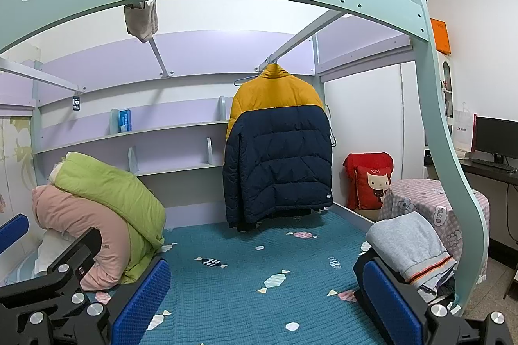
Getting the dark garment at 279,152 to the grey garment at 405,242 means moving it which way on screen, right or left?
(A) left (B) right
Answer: (B) right
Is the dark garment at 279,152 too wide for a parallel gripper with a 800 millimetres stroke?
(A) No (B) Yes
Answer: (A) No
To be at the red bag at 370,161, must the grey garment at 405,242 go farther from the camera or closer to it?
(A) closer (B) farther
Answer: (B) farther
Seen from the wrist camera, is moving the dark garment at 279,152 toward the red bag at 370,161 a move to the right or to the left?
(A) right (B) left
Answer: (A) right
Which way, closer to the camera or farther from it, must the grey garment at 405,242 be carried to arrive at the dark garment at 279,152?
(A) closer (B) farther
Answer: (B) farther
